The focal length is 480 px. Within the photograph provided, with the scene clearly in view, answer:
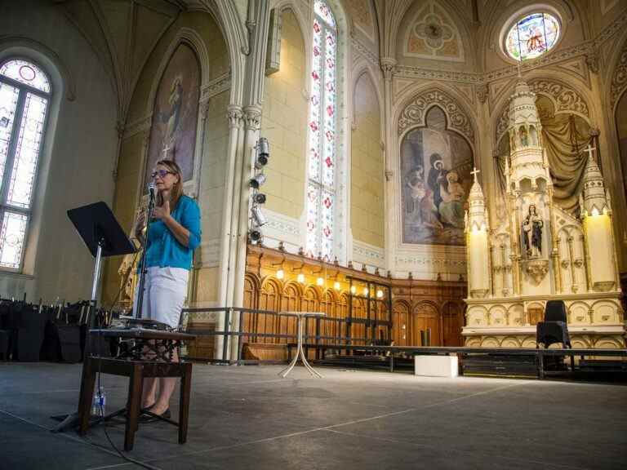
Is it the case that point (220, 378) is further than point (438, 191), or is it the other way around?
point (438, 191)

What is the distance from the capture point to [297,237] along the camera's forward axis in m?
13.0

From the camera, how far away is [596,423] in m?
3.01

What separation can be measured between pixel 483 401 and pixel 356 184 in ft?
38.9

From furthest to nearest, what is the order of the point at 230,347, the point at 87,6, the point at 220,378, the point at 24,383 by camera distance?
1. the point at 87,6
2. the point at 230,347
3. the point at 220,378
4. the point at 24,383

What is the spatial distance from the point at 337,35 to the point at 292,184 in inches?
260

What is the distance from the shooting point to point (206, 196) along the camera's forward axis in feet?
41.1

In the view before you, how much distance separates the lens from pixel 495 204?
16953 mm

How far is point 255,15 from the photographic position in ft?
42.2

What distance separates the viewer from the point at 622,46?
47.8ft

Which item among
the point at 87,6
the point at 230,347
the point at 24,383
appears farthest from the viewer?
the point at 87,6

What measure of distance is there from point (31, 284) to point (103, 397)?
44.8 feet

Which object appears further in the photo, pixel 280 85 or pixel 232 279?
pixel 280 85

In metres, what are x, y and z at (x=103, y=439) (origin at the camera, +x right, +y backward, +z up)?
(-0.96, -2.19, -0.93)

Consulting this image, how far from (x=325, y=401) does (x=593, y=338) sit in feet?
35.4

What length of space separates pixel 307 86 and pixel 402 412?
12.4 m

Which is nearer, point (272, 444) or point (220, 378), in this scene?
point (272, 444)

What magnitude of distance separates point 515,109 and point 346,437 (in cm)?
1497

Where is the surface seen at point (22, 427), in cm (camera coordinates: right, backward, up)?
(-141, -234, -94)

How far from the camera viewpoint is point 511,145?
14.9 metres

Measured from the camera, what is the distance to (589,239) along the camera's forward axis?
12773 millimetres

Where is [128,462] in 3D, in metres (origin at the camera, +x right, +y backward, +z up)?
(-0.69, -1.81, -0.85)

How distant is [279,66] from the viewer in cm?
1309
